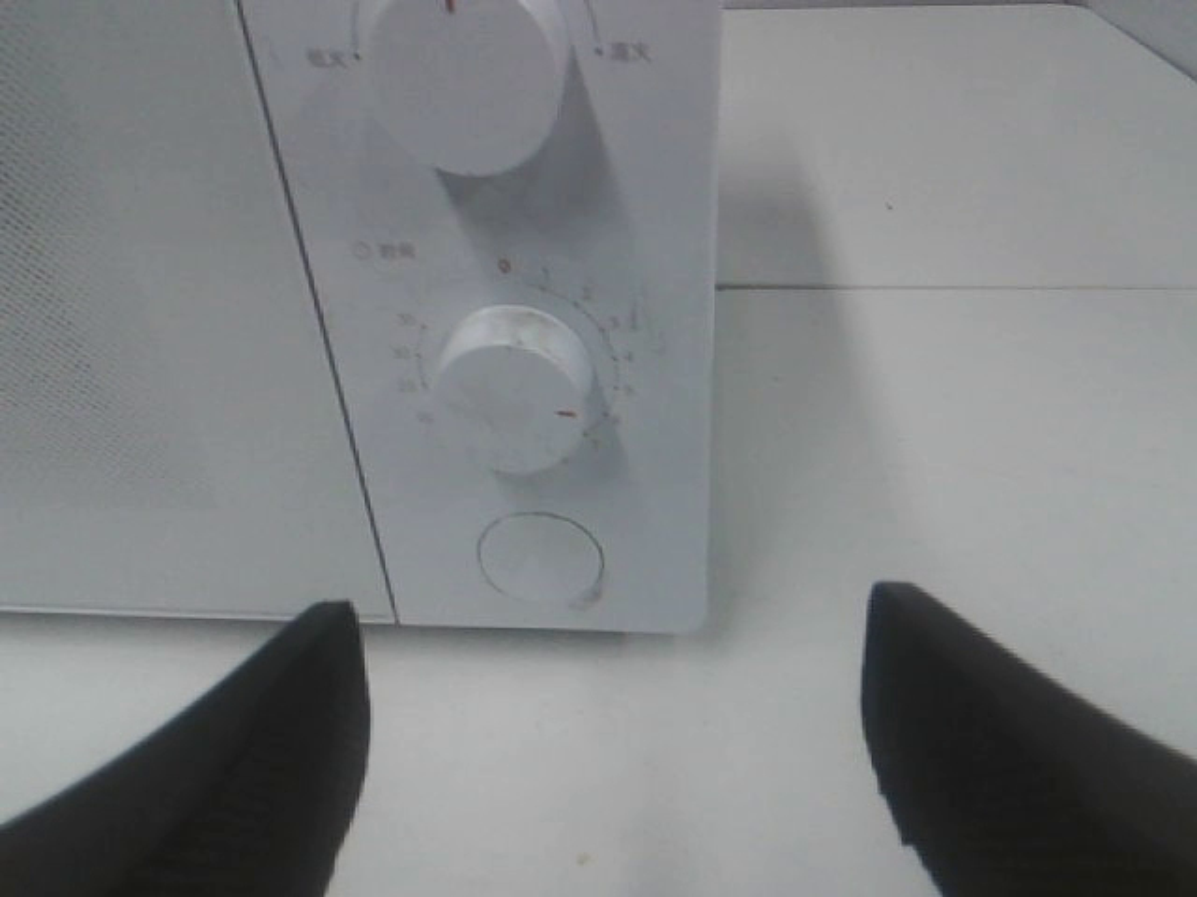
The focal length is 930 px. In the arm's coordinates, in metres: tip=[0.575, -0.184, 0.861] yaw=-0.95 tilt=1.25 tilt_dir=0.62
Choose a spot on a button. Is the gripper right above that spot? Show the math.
Button: pixel (543, 557)
Where the gripper would land: below the picture
Error right in the picture ~ -0.011 m
Error up in the picture ~ 0.104 m
Picture right, in the arm's axes = (cos(yaw), sin(yaw)) = (cos(-0.95), sin(-0.95)) = (0.582, -0.813)
Picture up, in the arm's axes = (-sin(yaw), cos(yaw)) = (0.813, 0.582)
Move = error right * picture right + error up * picture up = -0.011 * (0.582, -0.813) + 0.104 * (0.813, 0.582) = (0.078, 0.069) m
Goal = tip + move = (0.575, -0.184) + (0.078, 0.069) = (0.653, -0.115) m
Distance to move = sqrt(0.078**2 + 0.069**2) = 0.104 m
Lined up (within 0.02 m)? 0.104 >= 0.02, so no
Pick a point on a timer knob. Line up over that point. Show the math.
Timer knob: pixel (519, 385)
Where the gripper would land: below the picture
Error right in the picture ~ -0.016 m
Error up in the picture ~ 0.093 m
Picture right, in the arm's axes = (cos(yaw), sin(yaw)) = (cos(-0.95), sin(-0.95)) = (0.582, -0.813)
Picture up, in the arm's axes = (-sin(yaw), cos(yaw)) = (0.813, 0.582)
Move = error right * picture right + error up * picture up = -0.016 * (0.582, -0.813) + 0.093 * (0.813, 0.582) = (0.066, 0.067) m
Goal = tip + move = (0.575, -0.184) + (0.066, 0.067) = (0.641, -0.117) m
Distance to move = sqrt(0.066**2 + 0.067**2) = 0.094 m
Lined up before the move (within 0.02 m)? 0.094 >= 0.02, so no
